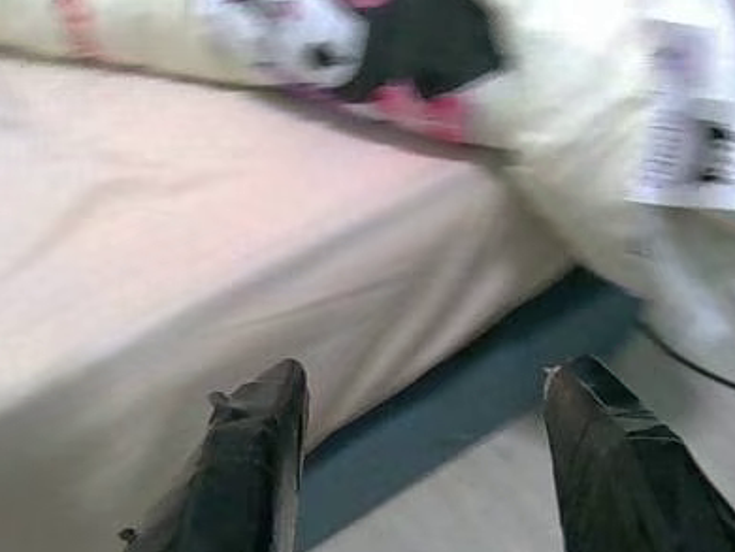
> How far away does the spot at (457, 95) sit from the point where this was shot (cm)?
Roughly 41.0 cm.
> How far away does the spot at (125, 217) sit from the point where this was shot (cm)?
Roughly 46.1 cm.
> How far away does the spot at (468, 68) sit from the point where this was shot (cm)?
Roughly 40.2 cm.
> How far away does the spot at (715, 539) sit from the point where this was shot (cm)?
Roughly 6.9 cm.
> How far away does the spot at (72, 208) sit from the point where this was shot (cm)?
Roughly 46.7 cm.
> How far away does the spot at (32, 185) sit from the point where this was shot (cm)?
Roughly 48.1 cm.
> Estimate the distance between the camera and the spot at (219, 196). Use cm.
Roughly 46.6 cm.
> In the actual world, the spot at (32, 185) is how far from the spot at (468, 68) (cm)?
Roughly 28.2 cm.
